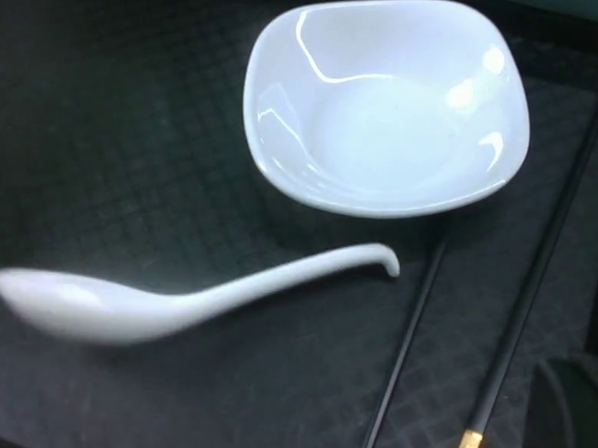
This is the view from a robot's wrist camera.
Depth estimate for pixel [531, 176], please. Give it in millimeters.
334 mm
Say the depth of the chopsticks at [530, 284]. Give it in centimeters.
30.4 cm
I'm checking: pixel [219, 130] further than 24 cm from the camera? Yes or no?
yes
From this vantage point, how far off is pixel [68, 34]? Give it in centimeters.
39.2 cm
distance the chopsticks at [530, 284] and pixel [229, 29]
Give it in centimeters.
21.3 cm
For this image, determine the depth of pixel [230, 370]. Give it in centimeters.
29.0 cm
